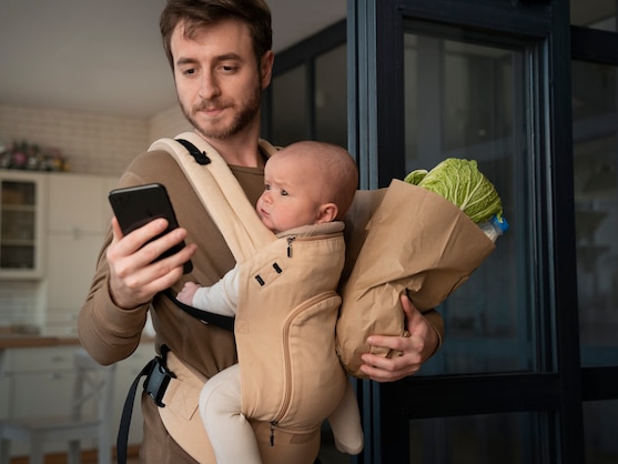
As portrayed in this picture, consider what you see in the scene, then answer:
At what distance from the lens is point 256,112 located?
4.42 ft

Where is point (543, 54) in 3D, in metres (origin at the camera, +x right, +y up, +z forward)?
(0.58, 0.44, 1.97)

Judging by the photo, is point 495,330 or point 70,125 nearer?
point 495,330

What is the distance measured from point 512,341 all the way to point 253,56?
1035mm

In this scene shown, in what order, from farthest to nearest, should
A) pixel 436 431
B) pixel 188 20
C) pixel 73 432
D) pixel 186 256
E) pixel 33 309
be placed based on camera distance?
1. pixel 33 309
2. pixel 73 432
3. pixel 436 431
4. pixel 188 20
5. pixel 186 256

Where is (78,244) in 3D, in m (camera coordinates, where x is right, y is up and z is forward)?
(-2.11, -0.12, 7.28)

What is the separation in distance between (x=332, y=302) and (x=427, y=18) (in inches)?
35.3

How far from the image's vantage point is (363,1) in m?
1.74

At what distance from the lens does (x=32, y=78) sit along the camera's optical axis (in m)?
6.73

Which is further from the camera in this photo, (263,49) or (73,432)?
(73,432)

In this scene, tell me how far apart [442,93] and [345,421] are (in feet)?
2.97

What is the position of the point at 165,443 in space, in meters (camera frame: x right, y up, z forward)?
(-0.22, -0.33, 1.24)

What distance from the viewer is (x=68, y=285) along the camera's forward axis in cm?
721

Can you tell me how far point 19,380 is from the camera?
6.28 m

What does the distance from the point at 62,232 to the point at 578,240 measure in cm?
586

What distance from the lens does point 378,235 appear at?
3.91 feet

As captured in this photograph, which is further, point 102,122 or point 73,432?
point 102,122

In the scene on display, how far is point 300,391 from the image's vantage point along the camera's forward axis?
1107 mm

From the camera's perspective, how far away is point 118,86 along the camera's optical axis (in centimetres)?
693

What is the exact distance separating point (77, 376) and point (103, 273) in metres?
3.91

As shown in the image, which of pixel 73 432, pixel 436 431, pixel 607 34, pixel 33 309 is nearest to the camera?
pixel 436 431

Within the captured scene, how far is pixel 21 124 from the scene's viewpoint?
25.0ft

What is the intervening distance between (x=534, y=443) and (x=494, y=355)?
0.24 meters
